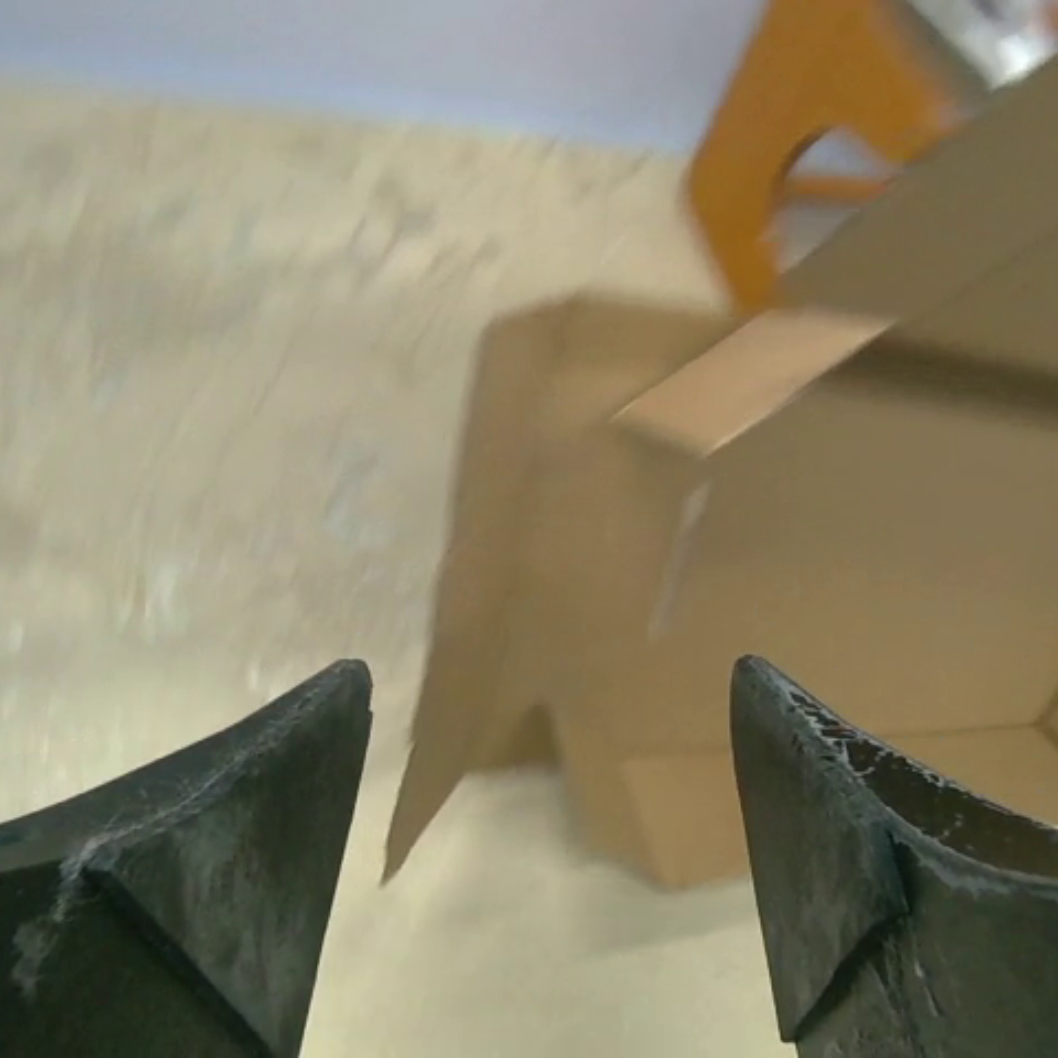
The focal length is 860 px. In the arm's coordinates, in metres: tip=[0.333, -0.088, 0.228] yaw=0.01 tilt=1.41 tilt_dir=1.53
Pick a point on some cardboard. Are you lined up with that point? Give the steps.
Cardboard: pixel (975, 486)
Spot straight below the gripper: (400, 897)
Offset right in the picture ≈ 0.197 m
Offset up in the picture ≈ 0.145 m
Picture right, in the arm's axes = (cos(yaw), sin(yaw)) = (cos(0.01), sin(0.01)) = (1.000, 0.010)
Picture up, in the arm's axes = (-sin(yaw), cos(yaw)) = (-0.010, 1.000)
Move = offset right · picture right + offset up · picture up = 0.197 · (1.000, 0.010) + 0.145 · (-0.010, 1.000) = (0.196, 0.147) m
New position = tip + move = (0.333, -0.088) + (0.196, 0.147) = (0.529, 0.059) m
Distance to move = √(0.196² + 0.147²) = 0.245 m
Lined up (within 0.02 m)? 0.245 ≥ 0.02, so no
